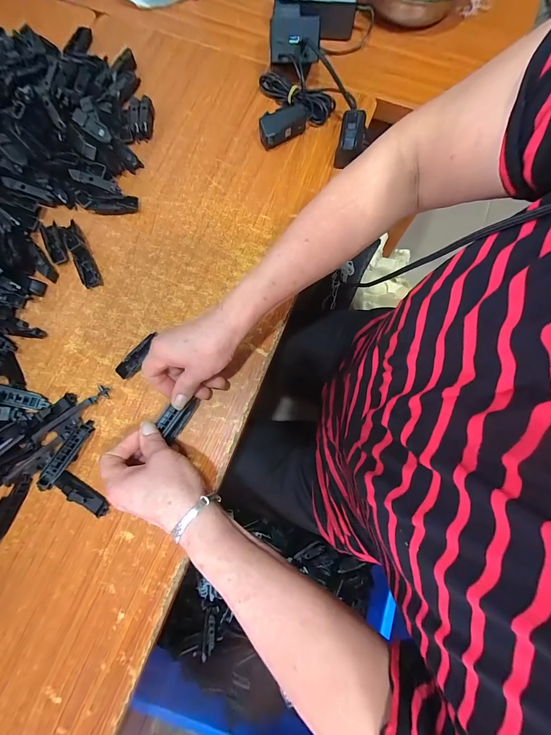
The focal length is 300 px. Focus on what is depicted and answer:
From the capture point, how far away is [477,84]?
0.199 m

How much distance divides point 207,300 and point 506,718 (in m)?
0.412

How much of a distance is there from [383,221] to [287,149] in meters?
0.264

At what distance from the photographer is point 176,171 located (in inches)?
17.47

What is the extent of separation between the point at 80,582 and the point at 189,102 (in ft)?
2.199

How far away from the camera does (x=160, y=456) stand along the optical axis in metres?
0.281

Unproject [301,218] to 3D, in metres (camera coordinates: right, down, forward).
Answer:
(0.024, -0.139, 0.279)

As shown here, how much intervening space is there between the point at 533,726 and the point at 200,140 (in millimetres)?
634

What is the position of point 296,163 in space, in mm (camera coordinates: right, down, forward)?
(31, -305, 446)

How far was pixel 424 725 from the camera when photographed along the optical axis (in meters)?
0.185

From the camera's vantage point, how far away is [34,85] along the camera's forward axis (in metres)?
0.416

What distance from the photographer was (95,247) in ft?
1.364

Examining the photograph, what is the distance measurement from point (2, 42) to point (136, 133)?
0.255 metres

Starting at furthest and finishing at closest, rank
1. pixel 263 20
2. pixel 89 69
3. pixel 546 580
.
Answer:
pixel 263 20, pixel 89 69, pixel 546 580

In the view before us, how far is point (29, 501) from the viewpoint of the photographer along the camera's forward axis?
0.344m

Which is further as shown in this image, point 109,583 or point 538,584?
point 109,583

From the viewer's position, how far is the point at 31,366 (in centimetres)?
37.9

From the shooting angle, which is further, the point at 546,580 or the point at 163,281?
the point at 163,281

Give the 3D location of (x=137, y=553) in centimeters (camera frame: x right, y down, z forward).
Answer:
(-15.4, 20.7, 33.2)

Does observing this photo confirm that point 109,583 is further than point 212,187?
No

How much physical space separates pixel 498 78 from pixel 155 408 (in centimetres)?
41.0

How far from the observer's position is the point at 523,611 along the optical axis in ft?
0.448

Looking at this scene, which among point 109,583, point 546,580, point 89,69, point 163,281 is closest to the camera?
point 546,580
